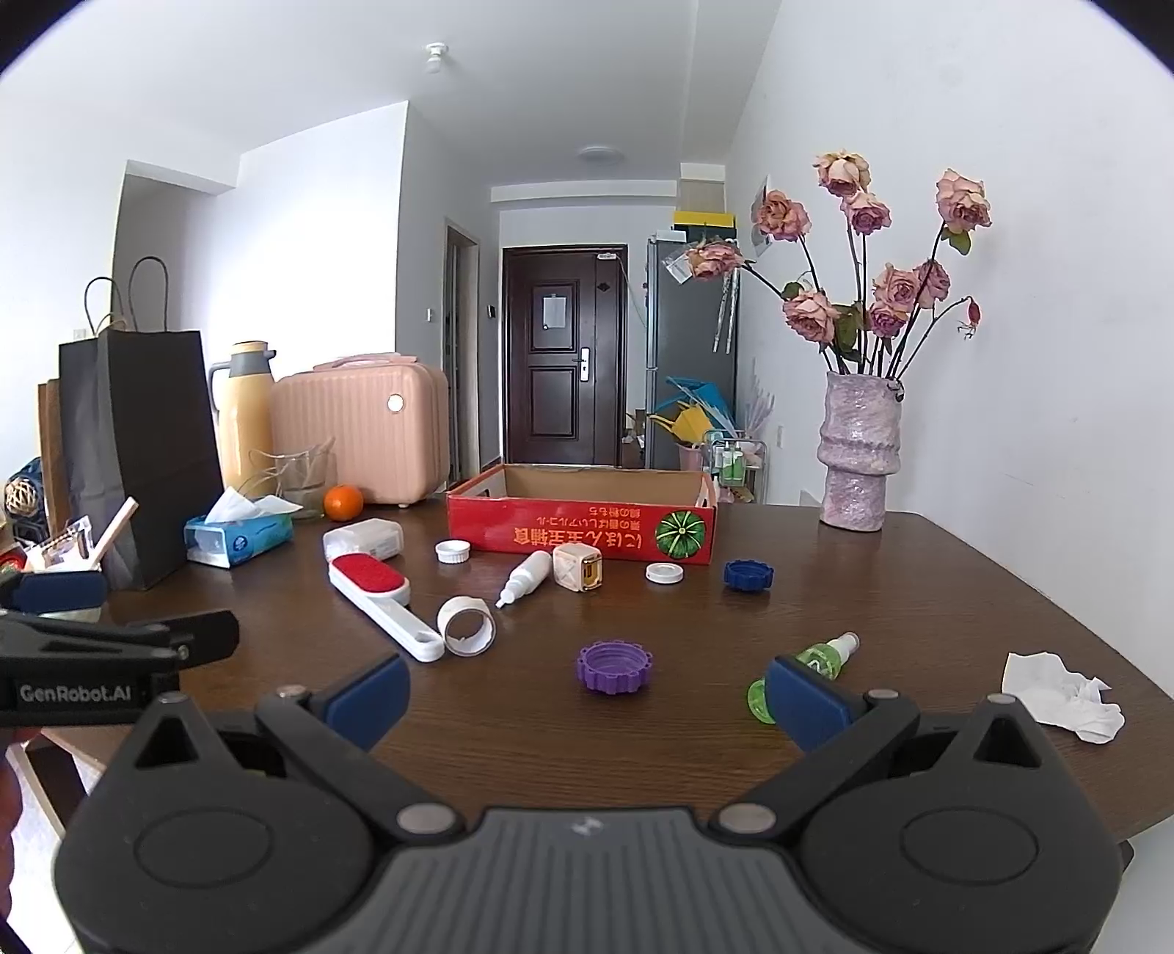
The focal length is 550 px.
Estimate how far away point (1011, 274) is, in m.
0.550
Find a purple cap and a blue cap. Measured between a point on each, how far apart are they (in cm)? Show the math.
Purple cap: at (609, 667), depth: about 39.0 cm
Blue cap: at (743, 574), depth: about 57.7 cm
Offset across the image: about 16.1 cm
Depth offset = 57.7 - 39.0 = 18.7 cm
Straight-line distance = sqrt(offset across the image^2 + depth offset^2) = sqrt(16.1^2 + 18.7^2) = 24.7 cm
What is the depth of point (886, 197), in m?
0.936
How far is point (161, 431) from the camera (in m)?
0.550
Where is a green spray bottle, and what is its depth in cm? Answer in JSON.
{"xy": [829, 654], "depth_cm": 37.4}
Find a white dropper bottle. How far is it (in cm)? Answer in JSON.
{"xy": [532, 571], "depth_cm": 55.1}
